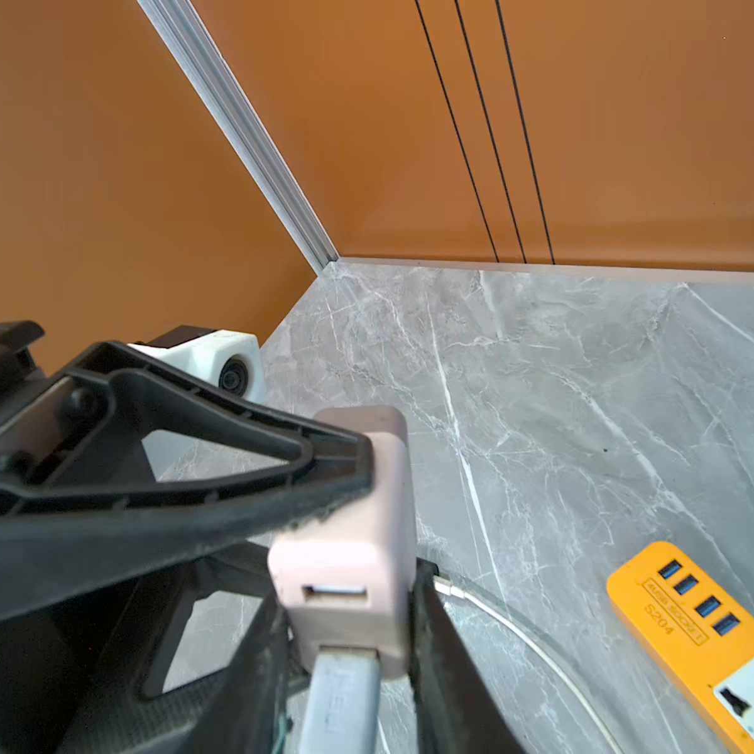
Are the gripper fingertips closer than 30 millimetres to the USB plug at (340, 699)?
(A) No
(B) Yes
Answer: B
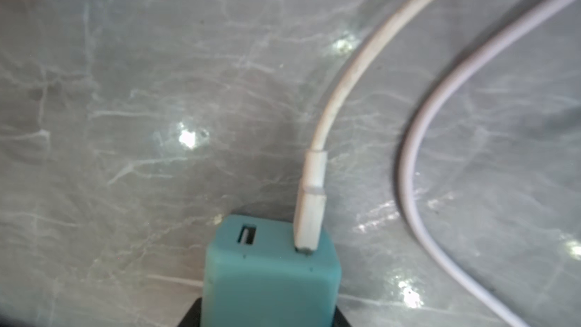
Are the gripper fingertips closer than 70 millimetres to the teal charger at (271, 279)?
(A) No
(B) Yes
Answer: B
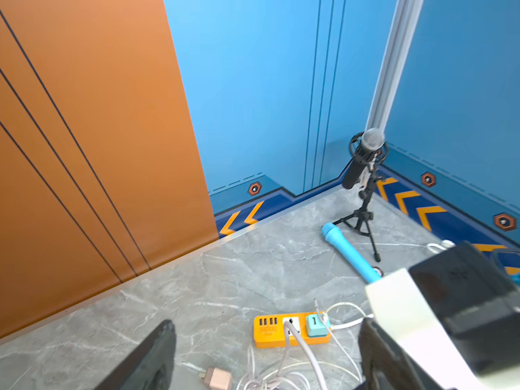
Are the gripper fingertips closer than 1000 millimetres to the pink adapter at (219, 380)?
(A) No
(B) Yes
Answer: B
